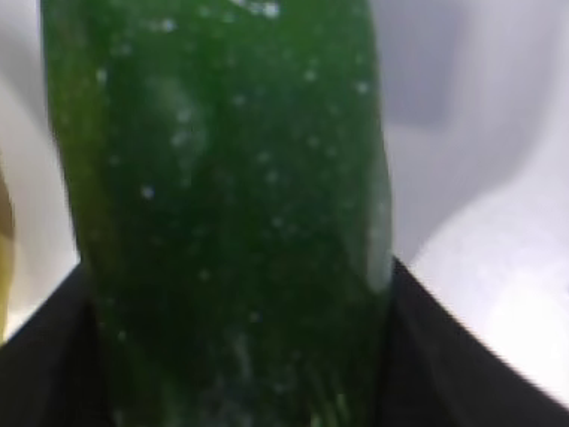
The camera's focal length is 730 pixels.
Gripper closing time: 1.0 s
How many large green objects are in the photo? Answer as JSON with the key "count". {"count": 1}
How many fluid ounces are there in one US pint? There are 16 US fluid ounces in one US pint.
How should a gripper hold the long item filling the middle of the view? Grip it gently but firmly across its sides so that it neither slips nor gets bruised.
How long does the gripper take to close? The gripper takes 1.0 s to close.
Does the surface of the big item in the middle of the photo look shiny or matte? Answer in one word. Shiny
The cucumber at (209, 121) — depth? Report lengths in m. 0.076
